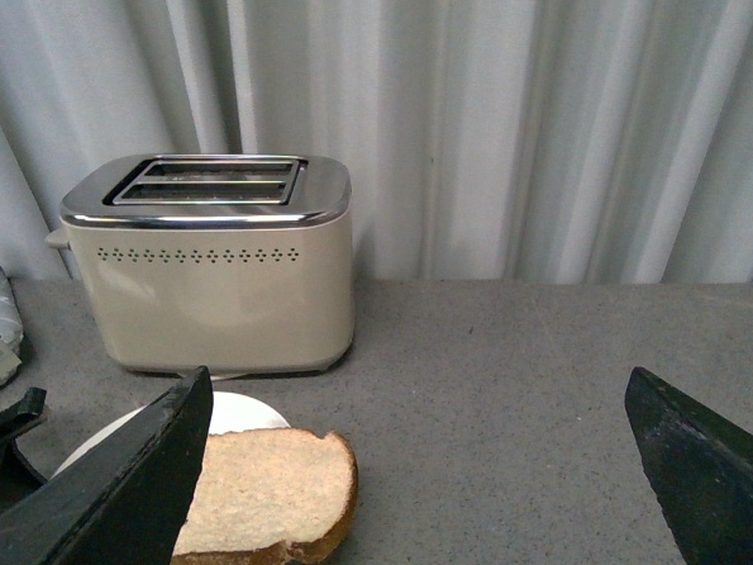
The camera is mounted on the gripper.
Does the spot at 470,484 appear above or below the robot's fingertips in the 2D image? below
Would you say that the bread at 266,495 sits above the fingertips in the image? no
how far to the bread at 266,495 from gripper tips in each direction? left by 0.073 metres, down by 0.217 metres, forward by 0.128 metres
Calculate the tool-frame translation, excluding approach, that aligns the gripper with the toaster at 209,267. left by 0.142 metres, down by 0.143 metres
